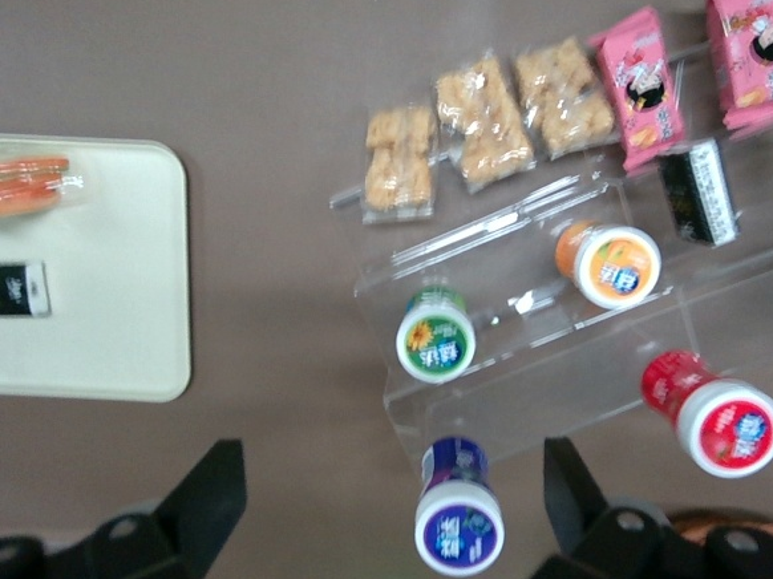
**From the wrist camera view, is the blue gum bottle near column 458, row 514 on the gripper's left side?
[A] Yes
[B] No**
[B]

**Would moving the gripper 7 cm in its pointing direction leave it still before the blue gum bottle near column 458, row 514?
[A] No
[B] Yes**
[B]

**Where is the blue gum bottle near column 458, row 514 vertically relative to where my hand is pointing, in the wrist camera image?
[A] down 11.8 cm
[B] up 11.8 cm**
[A]

